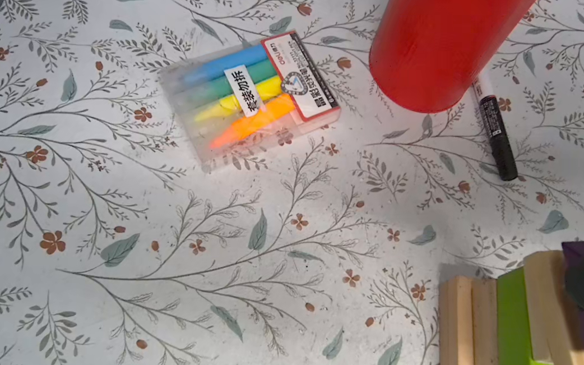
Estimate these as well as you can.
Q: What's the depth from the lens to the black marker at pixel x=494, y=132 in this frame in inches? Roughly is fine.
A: 15
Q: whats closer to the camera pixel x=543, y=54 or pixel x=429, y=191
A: pixel x=429, y=191
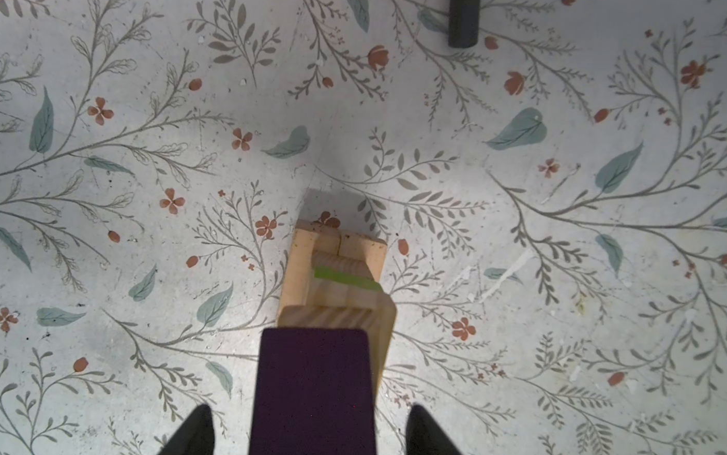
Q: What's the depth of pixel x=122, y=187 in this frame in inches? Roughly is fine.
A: 7
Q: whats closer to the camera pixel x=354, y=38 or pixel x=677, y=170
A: pixel x=354, y=38
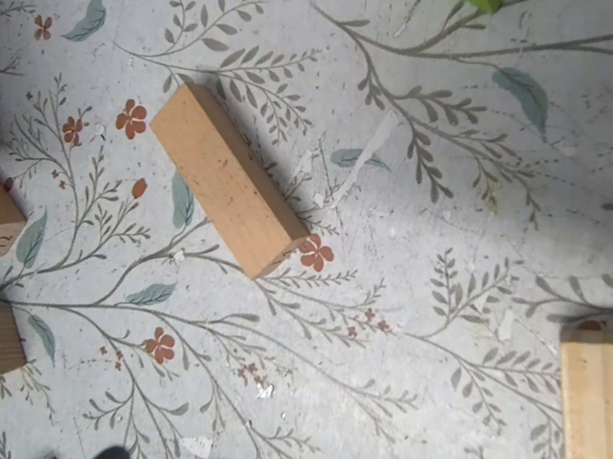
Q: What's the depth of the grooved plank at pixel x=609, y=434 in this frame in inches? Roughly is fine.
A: 6
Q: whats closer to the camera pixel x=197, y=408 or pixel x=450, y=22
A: pixel x=450, y=22
